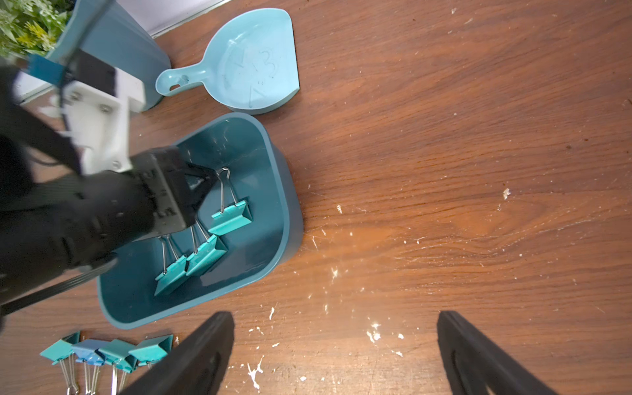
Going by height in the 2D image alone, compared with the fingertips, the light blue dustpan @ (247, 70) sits higher.
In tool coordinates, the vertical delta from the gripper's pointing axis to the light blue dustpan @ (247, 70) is 99 millimeters up.
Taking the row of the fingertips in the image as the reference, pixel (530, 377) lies below it.
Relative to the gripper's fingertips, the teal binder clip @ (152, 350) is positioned 219 millimeters left, 201 millimeters down and 107 millimeters forward.
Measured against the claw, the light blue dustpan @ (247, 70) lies left.
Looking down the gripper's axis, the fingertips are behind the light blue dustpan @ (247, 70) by 307 millimeters.
